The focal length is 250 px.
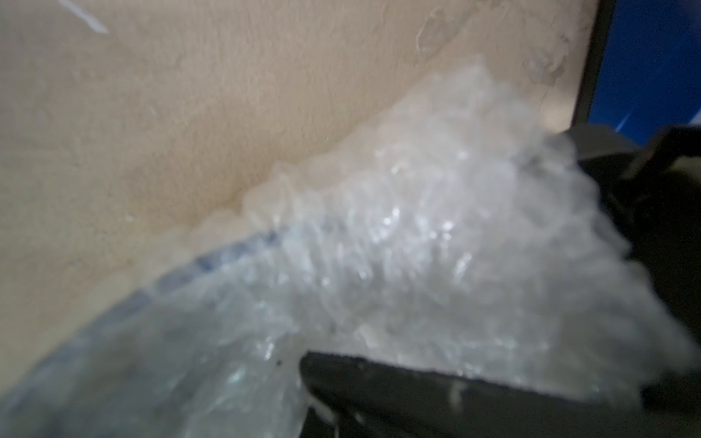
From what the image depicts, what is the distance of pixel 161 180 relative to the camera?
7.0cm

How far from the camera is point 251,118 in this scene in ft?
0.249

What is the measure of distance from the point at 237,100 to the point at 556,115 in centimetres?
18.4

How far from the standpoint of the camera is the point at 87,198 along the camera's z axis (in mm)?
64

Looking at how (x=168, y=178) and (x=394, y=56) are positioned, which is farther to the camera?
(x=394, y=56)

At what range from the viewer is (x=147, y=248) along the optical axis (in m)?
0.074

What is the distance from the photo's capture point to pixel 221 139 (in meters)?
0.074

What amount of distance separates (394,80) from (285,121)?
0.151 feet

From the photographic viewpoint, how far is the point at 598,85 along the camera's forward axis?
6.02 inches

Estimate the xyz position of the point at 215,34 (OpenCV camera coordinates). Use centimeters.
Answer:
(-3.5, -4.6, 6.7)

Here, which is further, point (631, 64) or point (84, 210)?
point (631, 64)

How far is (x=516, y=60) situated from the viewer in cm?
12.3

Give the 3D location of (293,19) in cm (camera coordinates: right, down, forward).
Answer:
(-1.5, -5.5, 7.4)

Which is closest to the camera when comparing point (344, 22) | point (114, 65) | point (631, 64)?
point (114, 65)

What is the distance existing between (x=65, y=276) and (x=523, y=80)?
20.1 centimetres

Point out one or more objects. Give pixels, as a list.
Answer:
- small round ceramic bowl (212, 261)

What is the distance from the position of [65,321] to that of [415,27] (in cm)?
14.7

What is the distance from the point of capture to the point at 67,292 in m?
0.069
